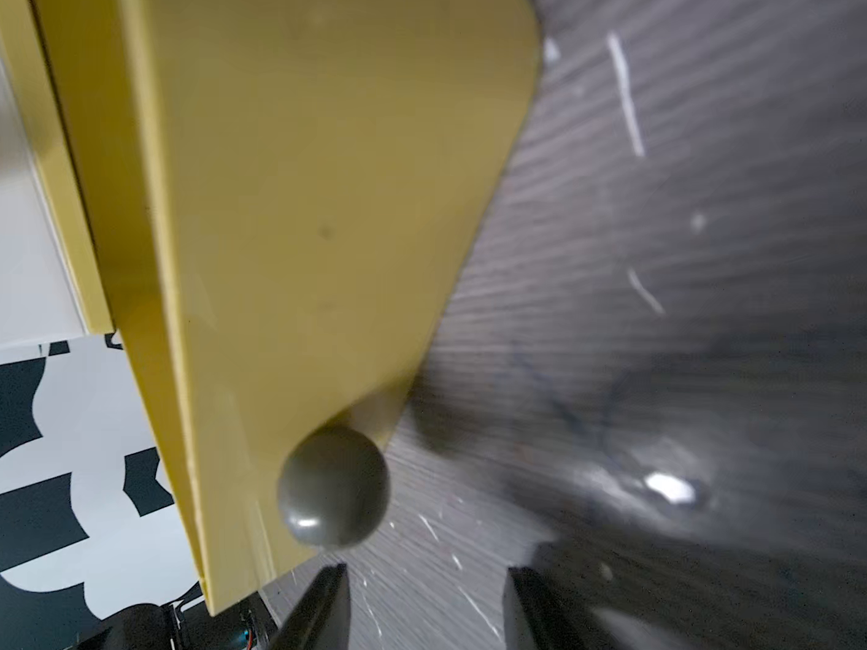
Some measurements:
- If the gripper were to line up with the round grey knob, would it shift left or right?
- left
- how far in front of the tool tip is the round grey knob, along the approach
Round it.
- about 1 cm
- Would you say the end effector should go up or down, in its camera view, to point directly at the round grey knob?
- up
